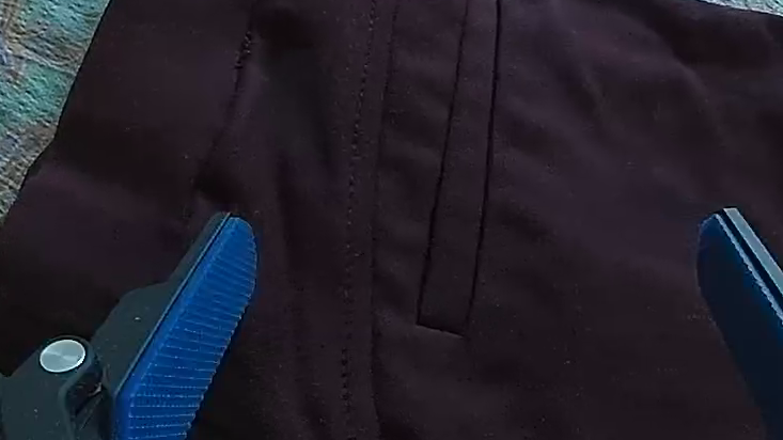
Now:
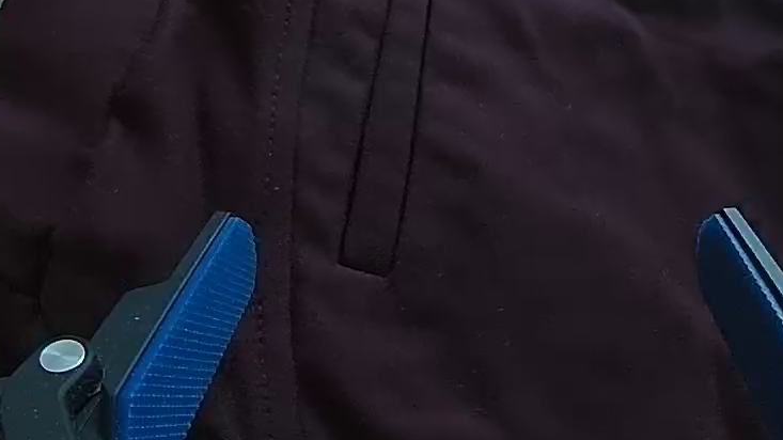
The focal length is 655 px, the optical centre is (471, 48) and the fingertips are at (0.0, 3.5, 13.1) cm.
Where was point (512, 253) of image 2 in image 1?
[578, 309]
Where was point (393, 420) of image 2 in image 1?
out of view
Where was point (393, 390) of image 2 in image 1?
out of view
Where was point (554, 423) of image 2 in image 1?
out of view
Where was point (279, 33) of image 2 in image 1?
[355, 104]
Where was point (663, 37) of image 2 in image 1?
[717, 88]
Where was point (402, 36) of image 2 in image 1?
[471, 102]
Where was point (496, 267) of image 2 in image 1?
[563, 323]
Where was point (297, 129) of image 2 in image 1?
[375, 198]
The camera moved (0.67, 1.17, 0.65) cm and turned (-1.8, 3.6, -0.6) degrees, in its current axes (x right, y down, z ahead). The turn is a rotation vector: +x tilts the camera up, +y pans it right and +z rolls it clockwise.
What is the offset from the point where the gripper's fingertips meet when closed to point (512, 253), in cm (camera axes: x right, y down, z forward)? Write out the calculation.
Match in image 1: (578, 309)
Lens distortion: too large to triangulate
Estimated depth ~ 14.4 cm
Right of the camera ~ 0.9 cm
Down from the camera ~ 4.7 cm
Offset = (right, down, depth) - fingertips = (0.9, 4.7, 14.4) - (0.0, 3.5, 13.1) = (0.9, 1.2, 1.3) cm
Is that point where the fingertips would close? maybe
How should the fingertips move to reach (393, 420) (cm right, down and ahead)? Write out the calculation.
Match in image 1: out of view, so can't triangulate
Estimated depth ~ 11.1 cm
Right of the camera ~ -1.5 cm
Down from the camera ~ 7.2 cm
Offset = (right, down, depth) - fingertips = (-1.5, 7.2, 11.1) - (0.0, 3.5, 13.1) = (-1.5, 3.7, -2.0) cm
Is that point where the fingertips would close? no
